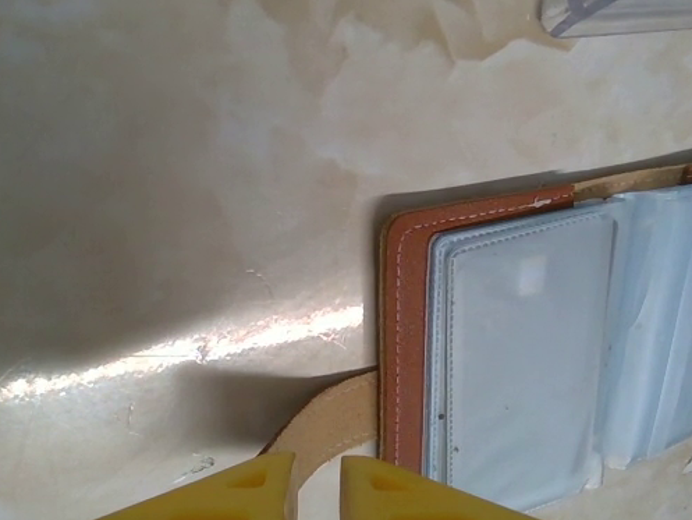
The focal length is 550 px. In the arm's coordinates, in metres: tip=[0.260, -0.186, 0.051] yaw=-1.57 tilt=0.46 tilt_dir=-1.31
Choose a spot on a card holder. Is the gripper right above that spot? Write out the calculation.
Card holder: at (589, 328)
Where the gripper would land: (246, 377)
Offset right in the image ~ 0.098 m
Offset up in the image ~ -0.001 m
Image right, in the arm's axes = (cos(yaw), sin(yaw)) = (cos(-1.57), sin(-1.57)) = (0.001, -1.000)
Image up, in the arm's axes = (-sin(yaw), cos(yaw)) = (1.000, 0.001)
Move = offset right * image right + offset up * image up = 0.098 * (0.001, -1.000) + (-0.001) * (1.000, 0.001) = (-0.001, -0.098) m
New position = tip + move = (0.260, -0.186) + (-0.001, -0.098) = (0.259, -0.284) m
Distance to move = sqrt((-0.001)**2 + (-0.098)**2) = 0.098 m
Lined up (within 0.02 m)? 0.098 >= 0.02, so no
